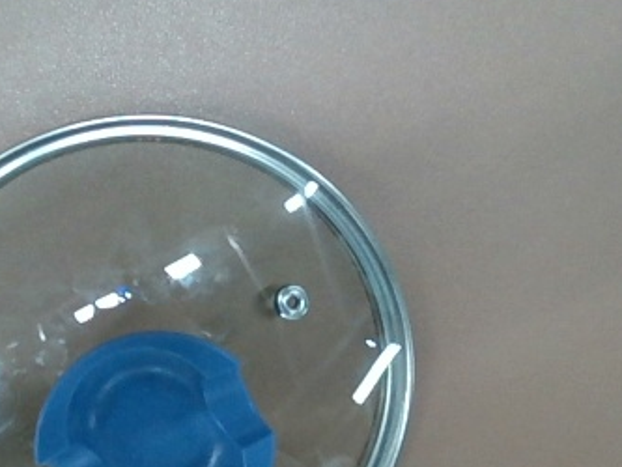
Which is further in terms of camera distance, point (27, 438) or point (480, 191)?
point (480, 191)

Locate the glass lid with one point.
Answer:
(141, 424)

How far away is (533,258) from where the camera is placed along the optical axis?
25.8 cm

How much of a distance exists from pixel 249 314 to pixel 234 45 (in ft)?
0.28

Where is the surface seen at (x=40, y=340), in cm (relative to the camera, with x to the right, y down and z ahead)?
(-8.5, 3.4, 21.7)

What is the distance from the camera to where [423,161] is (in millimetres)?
243

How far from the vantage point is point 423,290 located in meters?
0.25

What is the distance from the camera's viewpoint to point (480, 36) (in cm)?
24.2

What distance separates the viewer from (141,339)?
0.18 meters

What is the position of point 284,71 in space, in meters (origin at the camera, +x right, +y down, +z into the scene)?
(-0.009, -0.050, 0.227)

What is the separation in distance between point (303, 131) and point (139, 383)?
0.318 ft

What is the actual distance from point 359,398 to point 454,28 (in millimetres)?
124

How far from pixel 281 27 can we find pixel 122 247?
84 mm

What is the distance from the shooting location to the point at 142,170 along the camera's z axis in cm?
21.9

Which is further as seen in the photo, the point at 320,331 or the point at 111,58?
the point at 320,331

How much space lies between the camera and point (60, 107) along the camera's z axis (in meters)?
0.21

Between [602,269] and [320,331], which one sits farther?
[602,269]

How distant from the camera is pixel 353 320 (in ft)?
0.80
